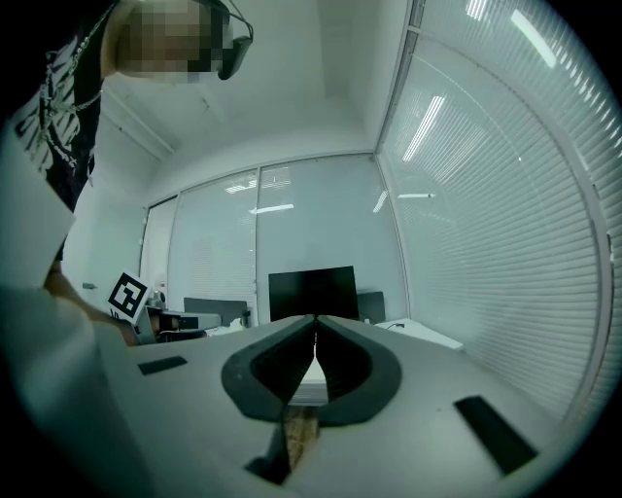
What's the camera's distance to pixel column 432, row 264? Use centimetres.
75.7 cm, roughly.
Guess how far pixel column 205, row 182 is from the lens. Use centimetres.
157.1 cm.
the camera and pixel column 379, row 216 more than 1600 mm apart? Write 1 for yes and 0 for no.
0
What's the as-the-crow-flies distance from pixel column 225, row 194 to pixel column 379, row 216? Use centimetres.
Straight line: 165.3 cm.
